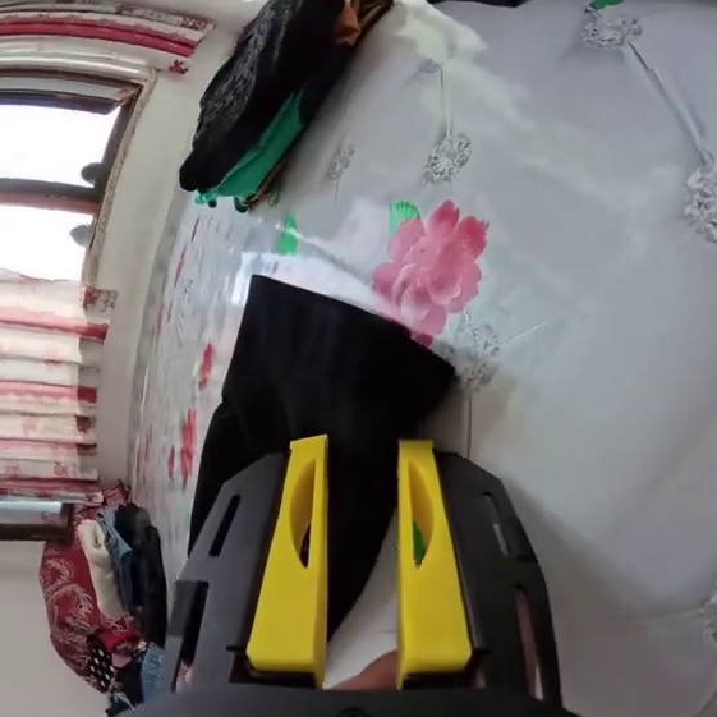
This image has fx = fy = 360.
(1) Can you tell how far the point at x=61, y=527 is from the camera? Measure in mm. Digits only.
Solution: 1490
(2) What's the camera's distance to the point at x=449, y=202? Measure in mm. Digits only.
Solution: 181
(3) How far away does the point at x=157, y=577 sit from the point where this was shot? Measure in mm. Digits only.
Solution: 732
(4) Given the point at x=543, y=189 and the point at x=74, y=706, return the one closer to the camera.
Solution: point at x=543, y=189
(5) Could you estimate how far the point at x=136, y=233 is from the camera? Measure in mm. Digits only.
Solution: 1526
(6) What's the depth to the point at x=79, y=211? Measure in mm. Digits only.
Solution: 1488
